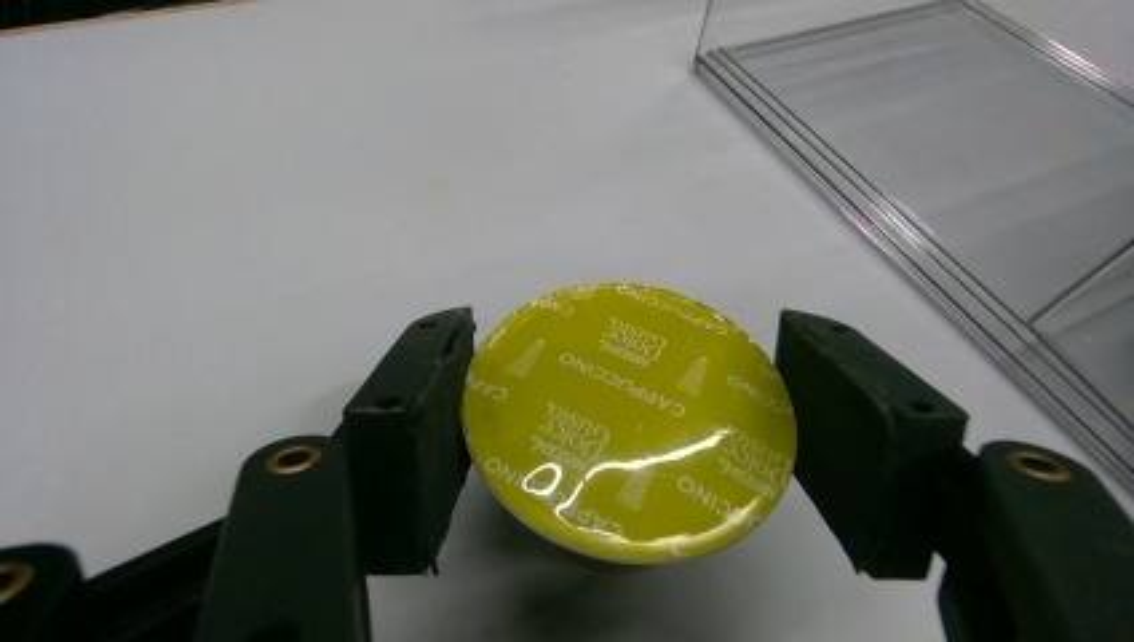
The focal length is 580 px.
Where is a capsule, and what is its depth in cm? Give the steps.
Position in the image: (629, 423)
Edges: (464, 423), (795, 423)
Apparent span = 795 - 464 = 331 px
Physical span: about 5.3 cm
Distance = focal length * physical span / apparent span = 580 * 5.3 / 331 = 9.3 cm
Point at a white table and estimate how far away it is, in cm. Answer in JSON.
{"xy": [268, 201], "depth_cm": 21.7}
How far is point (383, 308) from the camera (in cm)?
19.3
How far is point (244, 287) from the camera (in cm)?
19.4
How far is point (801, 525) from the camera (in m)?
0.162
